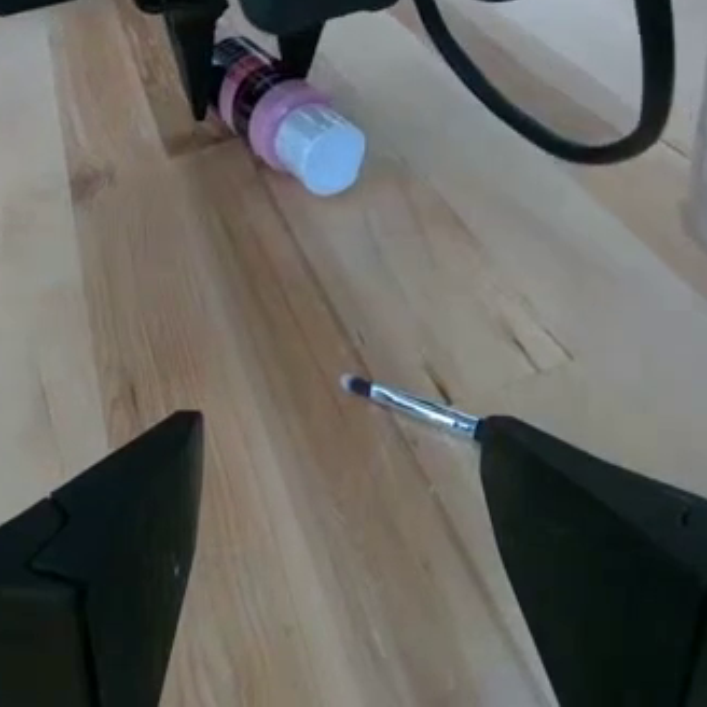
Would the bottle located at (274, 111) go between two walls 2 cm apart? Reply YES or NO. NO
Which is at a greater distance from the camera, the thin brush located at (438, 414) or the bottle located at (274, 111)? bottle
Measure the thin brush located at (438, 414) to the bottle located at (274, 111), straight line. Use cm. 12.7
